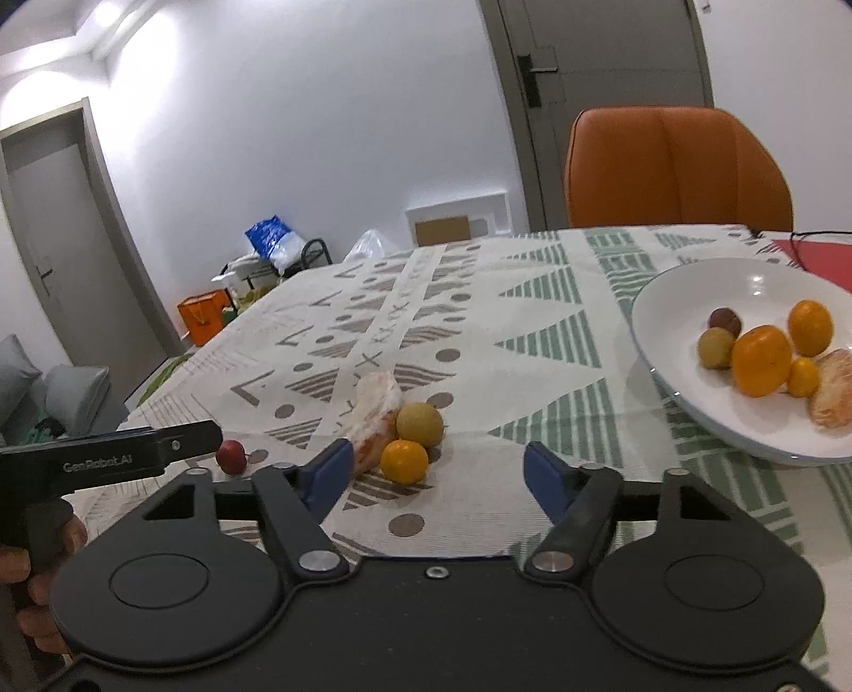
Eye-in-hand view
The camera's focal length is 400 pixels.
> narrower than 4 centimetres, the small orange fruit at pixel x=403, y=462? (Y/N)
Y
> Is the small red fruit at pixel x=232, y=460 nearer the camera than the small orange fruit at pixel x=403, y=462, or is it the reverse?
the small orange fruit
